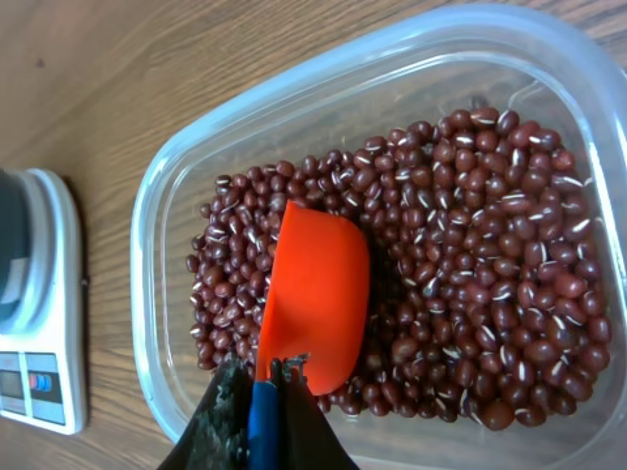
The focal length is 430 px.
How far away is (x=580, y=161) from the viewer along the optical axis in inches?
4.61

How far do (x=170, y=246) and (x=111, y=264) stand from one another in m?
0.17

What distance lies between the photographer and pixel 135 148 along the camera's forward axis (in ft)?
0.98

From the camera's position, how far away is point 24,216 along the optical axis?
0.981 ft

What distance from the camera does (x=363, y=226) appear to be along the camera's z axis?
0.15 m

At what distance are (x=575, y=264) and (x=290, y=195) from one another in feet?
0.30

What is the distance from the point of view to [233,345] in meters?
0.16

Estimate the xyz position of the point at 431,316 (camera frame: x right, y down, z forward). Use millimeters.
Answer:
(37, 26, 139)

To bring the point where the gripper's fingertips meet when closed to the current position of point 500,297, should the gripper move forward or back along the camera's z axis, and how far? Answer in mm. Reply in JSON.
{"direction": "forward", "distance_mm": 30}

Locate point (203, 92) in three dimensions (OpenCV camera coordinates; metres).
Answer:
(-0.069, -0.089, 0.258)

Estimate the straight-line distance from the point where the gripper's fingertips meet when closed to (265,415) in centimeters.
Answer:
2.4

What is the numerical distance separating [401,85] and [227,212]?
0.08 m

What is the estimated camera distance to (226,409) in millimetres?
70

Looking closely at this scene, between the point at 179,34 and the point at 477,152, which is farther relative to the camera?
the point at 179,34

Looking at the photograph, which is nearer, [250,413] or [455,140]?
[250,413]

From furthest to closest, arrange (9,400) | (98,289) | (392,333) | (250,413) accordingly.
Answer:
(9,400), (98,289), (392,333), (250,413)

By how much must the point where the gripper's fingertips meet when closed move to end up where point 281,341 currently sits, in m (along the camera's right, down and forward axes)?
(0.000, -0.005, 0.024)

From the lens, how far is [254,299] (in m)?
0.16

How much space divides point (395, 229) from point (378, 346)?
4.0 cm

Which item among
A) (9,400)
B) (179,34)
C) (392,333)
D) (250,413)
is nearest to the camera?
(250,413)

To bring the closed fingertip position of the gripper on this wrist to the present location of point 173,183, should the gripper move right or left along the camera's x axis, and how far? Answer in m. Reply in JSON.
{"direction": "left", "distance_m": 0.045}

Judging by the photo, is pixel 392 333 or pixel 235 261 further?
pixel 235 261

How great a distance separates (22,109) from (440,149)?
1.583ft

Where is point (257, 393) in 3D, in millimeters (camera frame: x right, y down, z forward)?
(-10, 29, 76)

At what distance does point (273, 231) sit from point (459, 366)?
76 mm

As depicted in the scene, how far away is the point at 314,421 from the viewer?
6.8 cm

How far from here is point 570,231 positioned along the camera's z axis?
0.373 feet
